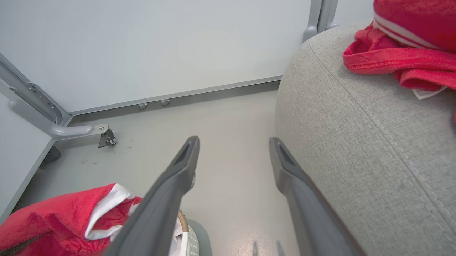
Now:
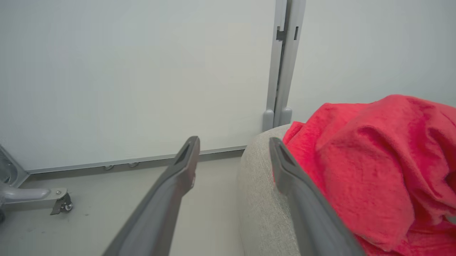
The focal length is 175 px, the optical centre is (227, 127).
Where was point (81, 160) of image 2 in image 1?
[115, 99]
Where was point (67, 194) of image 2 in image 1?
[109, 129]
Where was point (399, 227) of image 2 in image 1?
out of view
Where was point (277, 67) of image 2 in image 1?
out of view
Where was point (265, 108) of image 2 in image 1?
[307, 25]
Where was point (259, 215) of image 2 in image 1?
[315, 117]
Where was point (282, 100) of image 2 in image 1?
[328, 12]
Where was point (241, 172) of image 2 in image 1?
[285, 85]
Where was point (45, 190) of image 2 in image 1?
[89, 127]
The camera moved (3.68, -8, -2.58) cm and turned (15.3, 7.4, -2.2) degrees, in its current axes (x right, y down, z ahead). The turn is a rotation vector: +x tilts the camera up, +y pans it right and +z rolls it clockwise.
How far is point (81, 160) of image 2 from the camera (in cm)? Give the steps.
Same point in image 1: (115, 99)
Lens distortion: too large to triangulate
Estimated depth ~ 64.9 cm
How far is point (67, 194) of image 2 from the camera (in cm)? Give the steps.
Same point in image 1: (109, 129)
Lens distortion: too large to triangulate
Estimated depth ~ 57.7 cm
